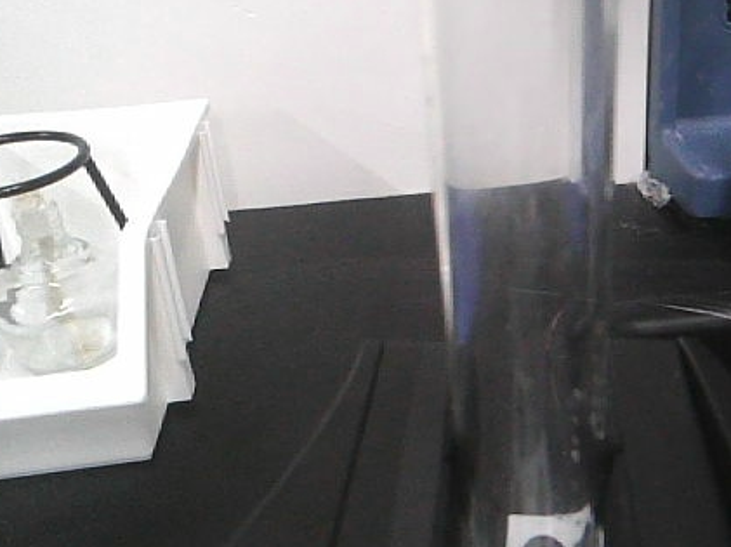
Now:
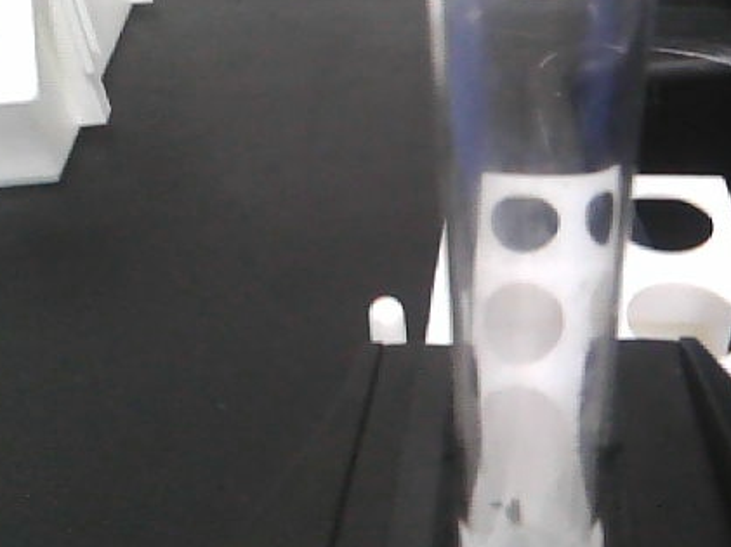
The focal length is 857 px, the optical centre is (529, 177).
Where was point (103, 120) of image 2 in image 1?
[189, 397]
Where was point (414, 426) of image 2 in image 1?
on the gripper
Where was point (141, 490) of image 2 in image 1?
out of view
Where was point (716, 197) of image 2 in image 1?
hidden
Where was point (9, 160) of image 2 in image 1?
[112, 443]
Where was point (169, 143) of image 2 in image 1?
[244, 415]
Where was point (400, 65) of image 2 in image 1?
[443, 326]
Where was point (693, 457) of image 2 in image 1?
on the gripper
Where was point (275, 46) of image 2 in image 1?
[334, 308]
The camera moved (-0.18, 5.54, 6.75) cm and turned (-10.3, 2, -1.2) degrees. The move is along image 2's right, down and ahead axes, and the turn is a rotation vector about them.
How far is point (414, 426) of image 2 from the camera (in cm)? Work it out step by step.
Same point in image 1: it moves with the camera, so can't triangulate
Depth ≈ 9.3 cm
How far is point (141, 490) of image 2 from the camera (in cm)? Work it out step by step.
Same point in image 1: out of view, so can't triangulate
Depth ≈ 25.0 cm
